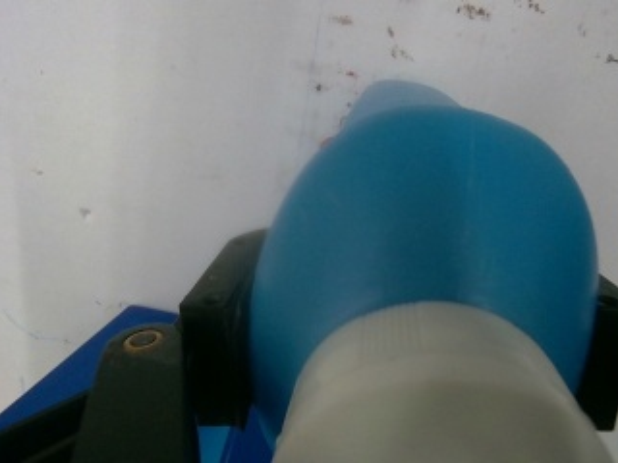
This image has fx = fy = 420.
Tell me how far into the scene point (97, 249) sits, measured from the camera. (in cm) 25.9 cm.
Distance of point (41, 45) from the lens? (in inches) 8.7 in or so.
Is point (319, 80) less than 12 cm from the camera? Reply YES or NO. NO
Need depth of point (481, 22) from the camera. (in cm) About 18.5 cm.
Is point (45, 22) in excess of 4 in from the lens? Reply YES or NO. YES
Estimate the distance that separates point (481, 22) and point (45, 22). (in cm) I'd say 21.1 cm.
